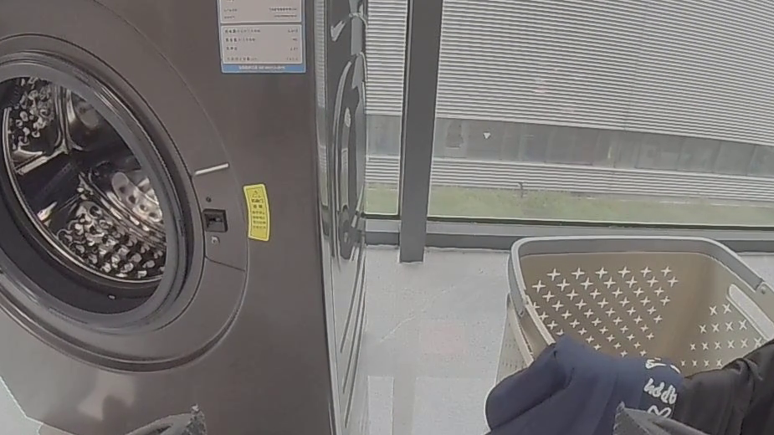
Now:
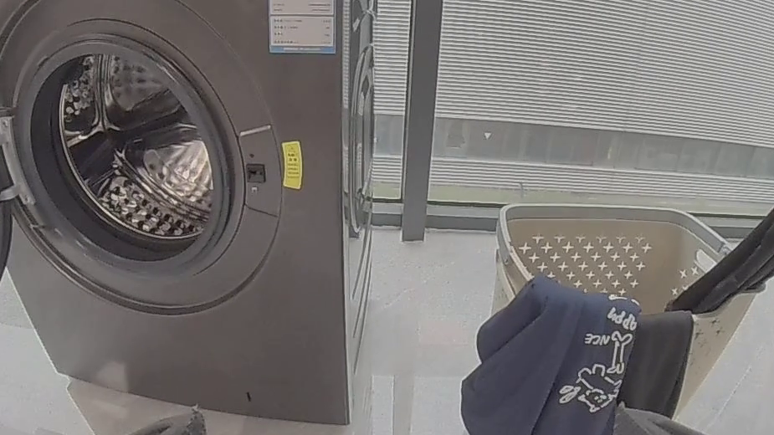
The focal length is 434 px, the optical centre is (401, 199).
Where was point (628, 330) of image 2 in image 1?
[667, 403]
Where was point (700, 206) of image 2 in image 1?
[714, 213]
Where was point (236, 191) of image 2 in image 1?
[194, 240]
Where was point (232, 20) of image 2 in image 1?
[174, 32]
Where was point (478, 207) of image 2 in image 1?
[481, 223]
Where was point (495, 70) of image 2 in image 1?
[500, 76]
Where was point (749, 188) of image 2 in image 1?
[765, 197]
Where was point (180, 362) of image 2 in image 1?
[151, 417]
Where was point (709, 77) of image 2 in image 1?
[727, 81]
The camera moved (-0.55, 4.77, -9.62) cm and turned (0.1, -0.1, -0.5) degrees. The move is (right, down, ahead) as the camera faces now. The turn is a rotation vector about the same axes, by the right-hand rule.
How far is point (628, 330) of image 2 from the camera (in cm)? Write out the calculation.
Match in image 1: (667, 403)
Lens distortion: too large to triangulate
Depth by eye ~ 44.8 cm
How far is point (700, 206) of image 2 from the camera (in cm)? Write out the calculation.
Match in image 1: (714, 213)
Lens distortion: too large to triangulate
Depth by eye ~ 138.6 cm
